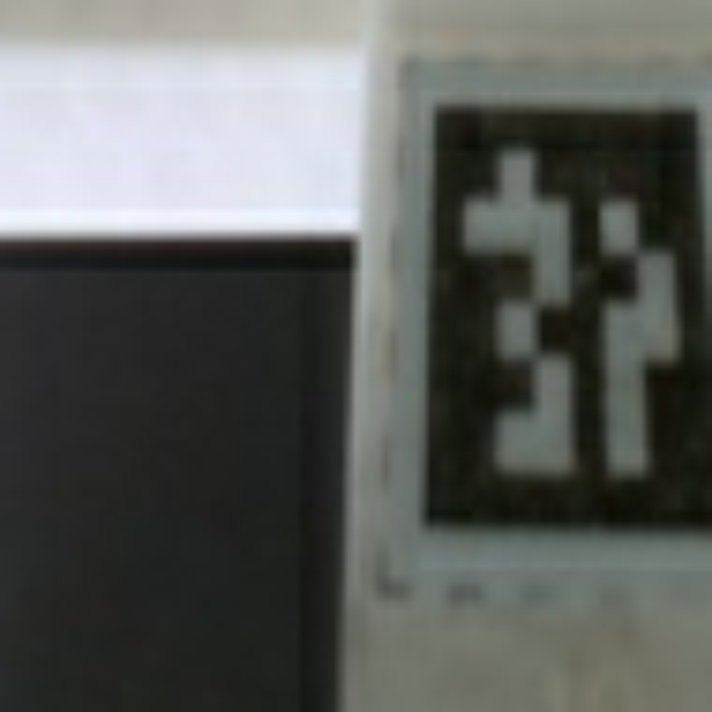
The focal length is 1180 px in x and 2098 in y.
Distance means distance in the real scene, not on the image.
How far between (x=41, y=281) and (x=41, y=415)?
2.3cm

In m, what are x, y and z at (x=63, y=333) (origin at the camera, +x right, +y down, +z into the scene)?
(-0.054, -0.003, 0.230)

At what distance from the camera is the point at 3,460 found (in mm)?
247

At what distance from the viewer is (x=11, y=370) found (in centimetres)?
23.6

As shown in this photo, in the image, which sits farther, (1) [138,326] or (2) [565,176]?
(1) [138,326]

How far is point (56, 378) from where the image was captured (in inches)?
9.29

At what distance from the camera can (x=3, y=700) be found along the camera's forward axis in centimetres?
28.7

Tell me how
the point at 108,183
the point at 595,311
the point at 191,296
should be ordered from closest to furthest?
the point at 595,311, the point at 108,183, the point at 191,296

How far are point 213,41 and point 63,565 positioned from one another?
0.403 ft

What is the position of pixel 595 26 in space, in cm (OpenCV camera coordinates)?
(1.7, -1.3, 8.4)

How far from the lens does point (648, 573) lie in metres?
0.073

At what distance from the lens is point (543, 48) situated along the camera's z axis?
8.4 centimetres

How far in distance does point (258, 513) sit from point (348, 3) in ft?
0.349

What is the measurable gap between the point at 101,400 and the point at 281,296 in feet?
0.130

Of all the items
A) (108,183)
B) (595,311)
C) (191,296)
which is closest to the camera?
(595,311)

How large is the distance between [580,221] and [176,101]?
0.302 ft

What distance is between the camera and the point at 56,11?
161mm

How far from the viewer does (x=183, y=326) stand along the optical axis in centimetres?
22.8

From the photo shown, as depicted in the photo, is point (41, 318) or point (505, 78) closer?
point (505, 78)

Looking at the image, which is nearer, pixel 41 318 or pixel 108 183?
pixel 108 183

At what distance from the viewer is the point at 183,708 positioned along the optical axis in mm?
287

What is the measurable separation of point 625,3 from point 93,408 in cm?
17.2

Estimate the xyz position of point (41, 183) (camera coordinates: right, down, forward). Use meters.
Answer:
(-0.043, -0.014, 0.169)
